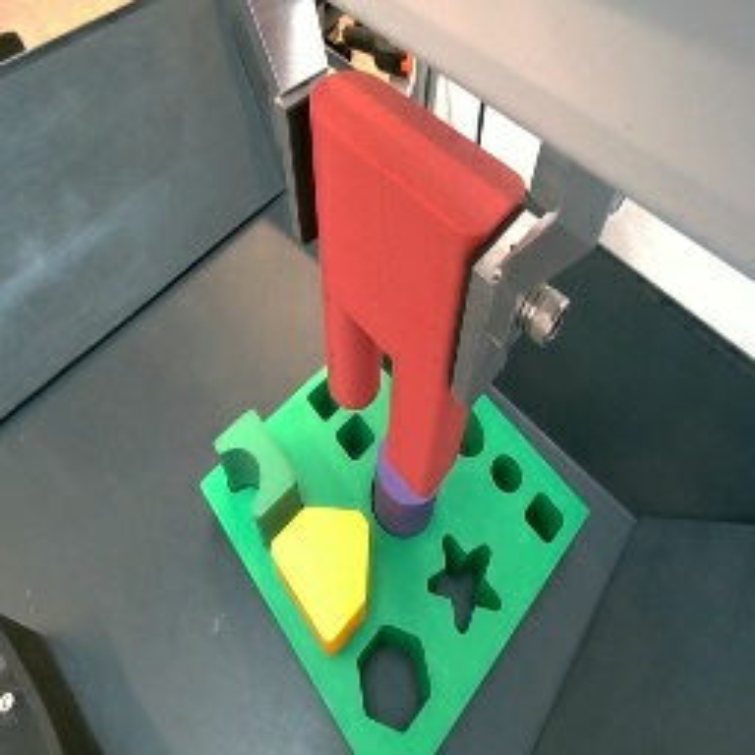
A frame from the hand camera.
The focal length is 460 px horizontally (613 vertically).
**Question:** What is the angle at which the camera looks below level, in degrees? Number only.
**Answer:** 56

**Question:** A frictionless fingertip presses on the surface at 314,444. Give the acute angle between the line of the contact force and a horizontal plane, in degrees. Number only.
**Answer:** 89

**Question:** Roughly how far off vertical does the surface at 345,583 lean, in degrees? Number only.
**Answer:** 89

